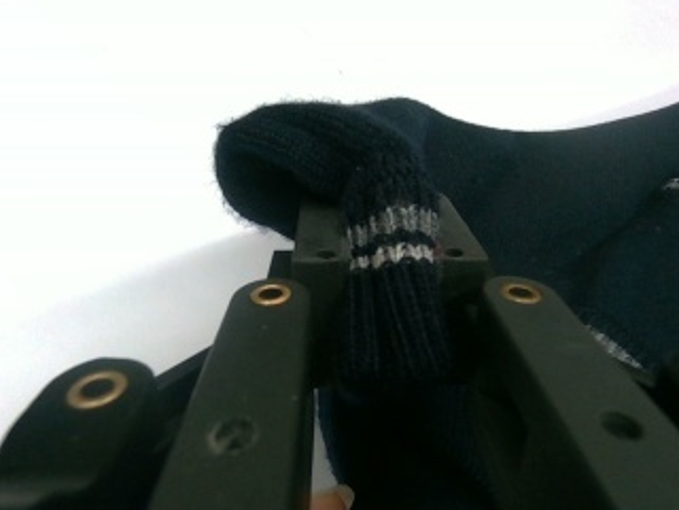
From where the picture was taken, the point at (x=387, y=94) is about 24.3 centimetres away.
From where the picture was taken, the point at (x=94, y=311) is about 16.3 centimetres away.
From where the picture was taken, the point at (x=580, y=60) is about 27.7 centimetres away.
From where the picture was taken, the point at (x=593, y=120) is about 24.4 centimetres away.
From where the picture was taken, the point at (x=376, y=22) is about 28.4 centimetres away.
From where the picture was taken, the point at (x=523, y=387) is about 6.2 centimetres away.
